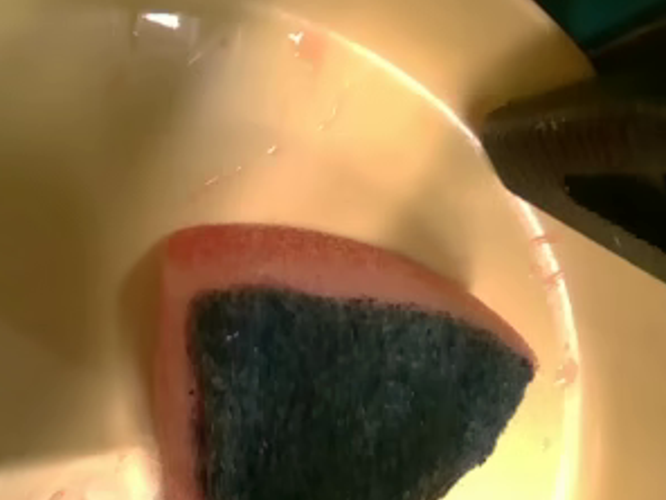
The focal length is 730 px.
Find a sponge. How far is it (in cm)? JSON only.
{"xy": [340, 370], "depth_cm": 8.6}
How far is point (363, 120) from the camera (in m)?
0.108
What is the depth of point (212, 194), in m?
0.105
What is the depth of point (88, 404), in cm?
10.7
